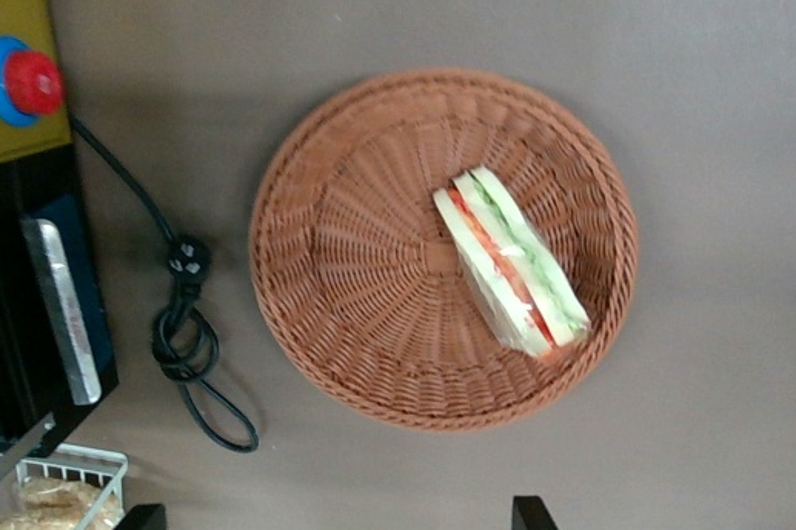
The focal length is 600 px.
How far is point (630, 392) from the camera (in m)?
0.55
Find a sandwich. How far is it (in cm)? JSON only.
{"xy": [513, 262], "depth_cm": 41.0}
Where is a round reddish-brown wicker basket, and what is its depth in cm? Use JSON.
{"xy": [345, 262], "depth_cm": 49.7}
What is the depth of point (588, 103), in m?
0.45
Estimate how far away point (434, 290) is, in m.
0.50
